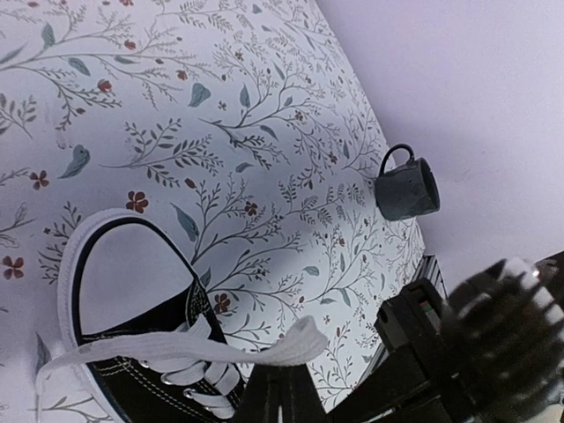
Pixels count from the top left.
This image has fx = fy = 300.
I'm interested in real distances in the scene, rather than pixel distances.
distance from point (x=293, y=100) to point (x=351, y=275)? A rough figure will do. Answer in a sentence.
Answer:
The distance separating point (x=293, y=100) and point (x=351, y=275) is roughly 23 centimeters.
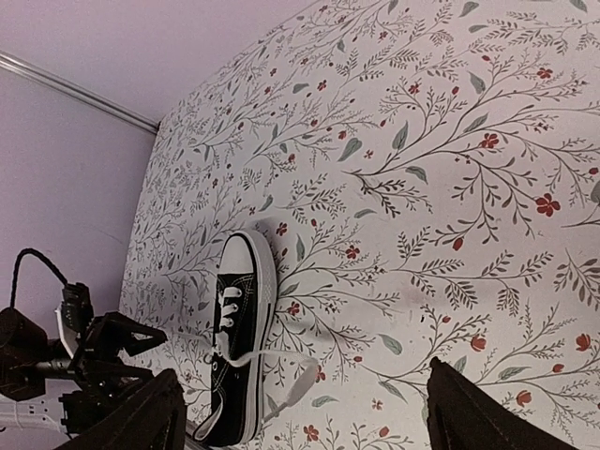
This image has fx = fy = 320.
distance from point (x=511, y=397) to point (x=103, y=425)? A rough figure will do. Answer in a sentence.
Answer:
The distance separating point (x=511, y=397) and point (x=103, y=425) is roughly 24 centimeters.
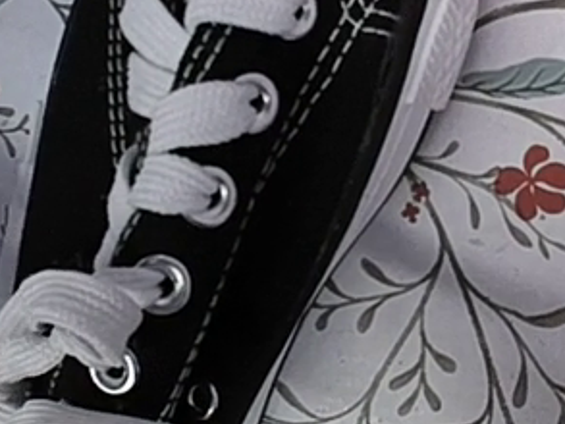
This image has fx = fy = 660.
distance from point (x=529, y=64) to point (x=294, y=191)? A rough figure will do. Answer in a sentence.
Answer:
The distance separating point (x=529, y=64) and point (x=294, y=191) is roughly 6 centimeters.
